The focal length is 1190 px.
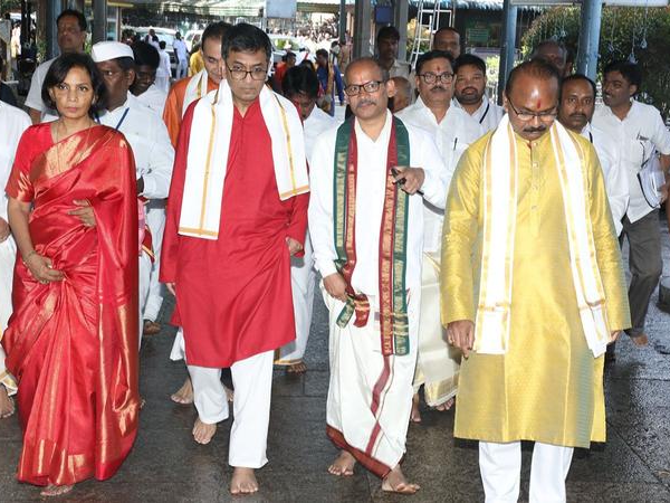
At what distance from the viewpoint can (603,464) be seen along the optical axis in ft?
18.5

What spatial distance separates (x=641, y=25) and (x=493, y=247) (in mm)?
18827

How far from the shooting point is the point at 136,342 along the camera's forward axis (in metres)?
5.25

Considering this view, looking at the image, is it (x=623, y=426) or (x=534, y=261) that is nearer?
(x=534, y=261)

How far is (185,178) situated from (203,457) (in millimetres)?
1342

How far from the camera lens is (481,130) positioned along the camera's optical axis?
22.2 ft

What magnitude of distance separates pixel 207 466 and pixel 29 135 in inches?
66.7

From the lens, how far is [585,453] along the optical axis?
5768mm

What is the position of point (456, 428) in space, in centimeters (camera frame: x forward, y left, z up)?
(460, -47, -69)

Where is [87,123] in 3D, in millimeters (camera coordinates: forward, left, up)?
(5129, 1065, 551)

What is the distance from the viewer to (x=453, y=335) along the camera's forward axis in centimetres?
449

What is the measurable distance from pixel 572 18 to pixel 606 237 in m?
22.6

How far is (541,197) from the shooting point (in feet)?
14.6

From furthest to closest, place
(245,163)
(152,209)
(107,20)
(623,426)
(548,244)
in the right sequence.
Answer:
(107,20)
(152,209)
(623,426)
(245,163)
(548,244)

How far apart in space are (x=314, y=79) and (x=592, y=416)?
10.4 ft

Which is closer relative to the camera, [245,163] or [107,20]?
[245,163]

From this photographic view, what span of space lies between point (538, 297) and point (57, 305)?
2.05 metres

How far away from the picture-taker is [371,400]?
203 inches

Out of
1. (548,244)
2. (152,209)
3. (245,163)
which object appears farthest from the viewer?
(152,209)

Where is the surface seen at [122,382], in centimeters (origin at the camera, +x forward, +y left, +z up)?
(516, 92, -57)

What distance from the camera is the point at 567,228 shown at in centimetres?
445

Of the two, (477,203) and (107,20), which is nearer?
(477,203)

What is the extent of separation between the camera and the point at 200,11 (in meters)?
22.1
